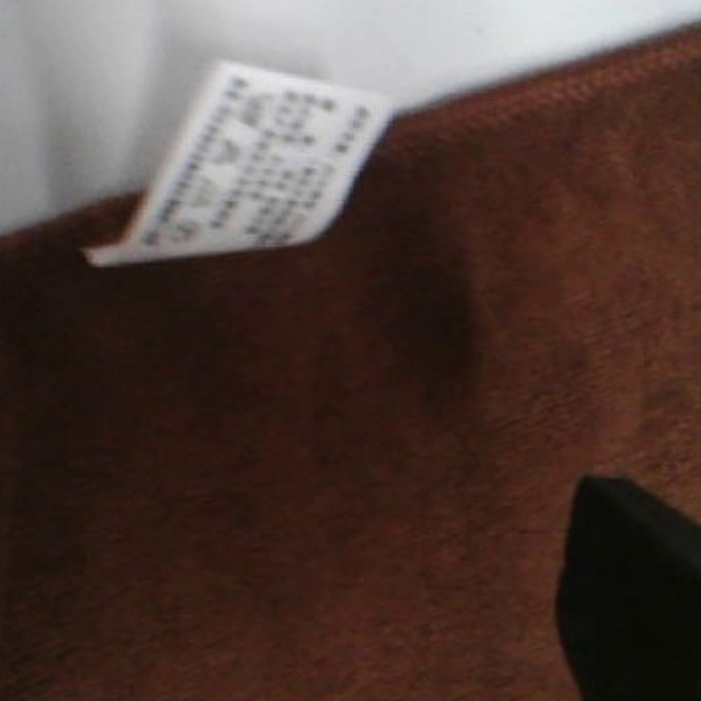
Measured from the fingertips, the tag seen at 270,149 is 4.8 cm away.
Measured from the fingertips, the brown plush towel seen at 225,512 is 1.3 cm away.
